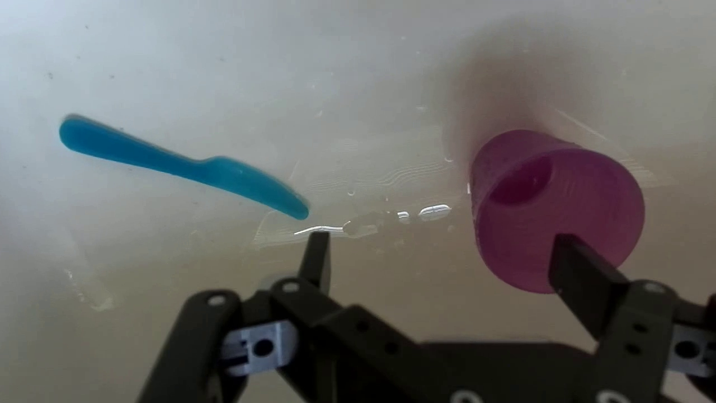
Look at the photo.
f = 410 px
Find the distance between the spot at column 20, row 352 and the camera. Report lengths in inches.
11.3 inches
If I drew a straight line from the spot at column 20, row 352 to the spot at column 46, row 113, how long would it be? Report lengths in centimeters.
16.7 centimeters
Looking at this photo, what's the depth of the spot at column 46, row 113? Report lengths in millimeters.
276 millimeters
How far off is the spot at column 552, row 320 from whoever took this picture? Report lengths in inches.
12.7 inches
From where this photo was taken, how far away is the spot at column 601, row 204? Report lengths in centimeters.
21.9 centimeters
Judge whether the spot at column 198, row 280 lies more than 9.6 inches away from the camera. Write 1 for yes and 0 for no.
1
